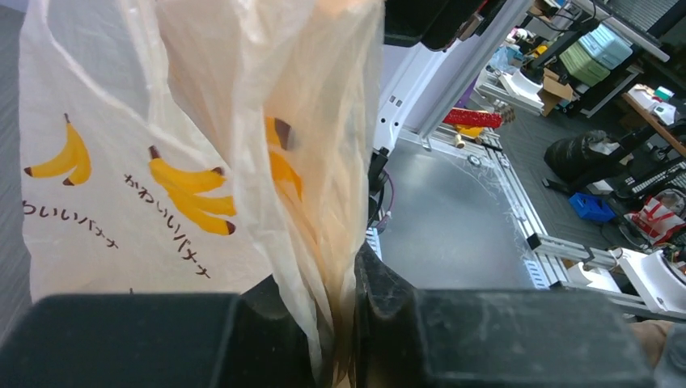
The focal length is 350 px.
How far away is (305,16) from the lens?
8.4 cm

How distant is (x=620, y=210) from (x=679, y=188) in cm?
47.0

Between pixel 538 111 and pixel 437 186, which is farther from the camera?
pixel 538 111

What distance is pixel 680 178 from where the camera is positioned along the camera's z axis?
3.050 meters

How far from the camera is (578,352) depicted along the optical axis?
3.1cm

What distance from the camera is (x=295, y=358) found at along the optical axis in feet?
0.203

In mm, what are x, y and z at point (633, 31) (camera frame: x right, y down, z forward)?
(645, -362, 767)

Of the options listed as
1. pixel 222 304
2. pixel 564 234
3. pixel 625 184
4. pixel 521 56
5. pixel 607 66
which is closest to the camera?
pixel 222 304

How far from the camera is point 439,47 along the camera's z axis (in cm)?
12.0

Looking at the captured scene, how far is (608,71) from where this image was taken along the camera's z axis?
4003mm

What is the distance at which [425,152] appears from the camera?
0.821 meters

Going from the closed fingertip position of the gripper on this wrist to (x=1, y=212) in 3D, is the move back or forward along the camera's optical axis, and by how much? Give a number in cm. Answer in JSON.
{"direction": "forward", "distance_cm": 22.9}

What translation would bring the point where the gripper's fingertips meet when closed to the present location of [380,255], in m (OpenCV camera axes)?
(0.064, 0.077, 0.411)

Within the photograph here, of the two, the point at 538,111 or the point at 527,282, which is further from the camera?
the point at 538,111

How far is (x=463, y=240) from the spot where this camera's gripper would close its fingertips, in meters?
0.576

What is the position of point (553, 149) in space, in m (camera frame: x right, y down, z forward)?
(1.974, -0.432, 3.249)

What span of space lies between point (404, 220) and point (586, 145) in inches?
118.10

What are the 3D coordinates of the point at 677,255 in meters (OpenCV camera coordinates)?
(0.805, 0.144, 0.833)

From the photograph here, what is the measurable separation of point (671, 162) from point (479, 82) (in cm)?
303.3

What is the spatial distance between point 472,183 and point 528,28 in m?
0.384

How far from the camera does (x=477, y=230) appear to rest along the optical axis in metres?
0.708

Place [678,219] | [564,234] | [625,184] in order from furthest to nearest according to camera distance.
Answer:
[625,184], [678,219], [564,234]

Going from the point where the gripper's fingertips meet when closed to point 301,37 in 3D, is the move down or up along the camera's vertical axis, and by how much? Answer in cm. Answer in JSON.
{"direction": "up", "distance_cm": 5.9}

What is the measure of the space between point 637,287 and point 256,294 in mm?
979

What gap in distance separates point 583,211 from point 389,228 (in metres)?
2.979

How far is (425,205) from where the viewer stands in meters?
0.689

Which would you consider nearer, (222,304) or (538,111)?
(222,304)
